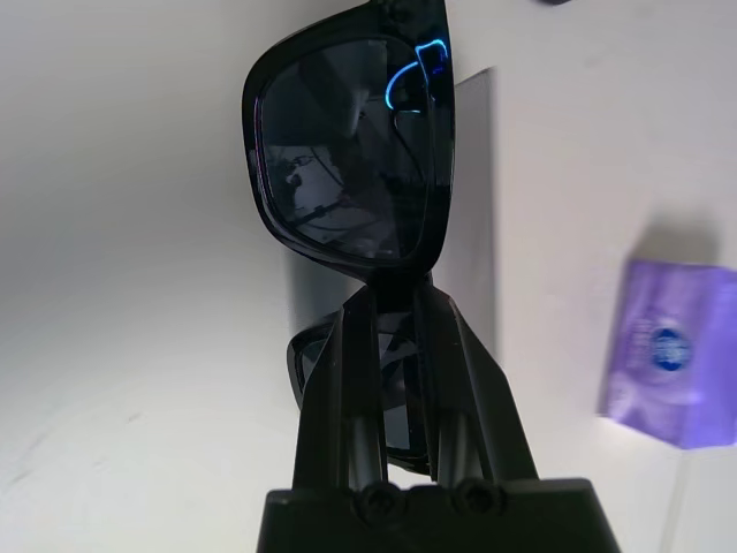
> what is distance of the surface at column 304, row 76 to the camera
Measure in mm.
112 millimeters
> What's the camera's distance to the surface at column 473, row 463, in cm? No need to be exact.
7 centimeters
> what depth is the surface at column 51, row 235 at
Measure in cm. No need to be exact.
18 centimeters
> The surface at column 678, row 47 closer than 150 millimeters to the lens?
no
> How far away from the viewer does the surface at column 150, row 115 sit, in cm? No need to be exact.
19 centimeters
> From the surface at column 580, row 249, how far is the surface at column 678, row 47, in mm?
181 millimeters
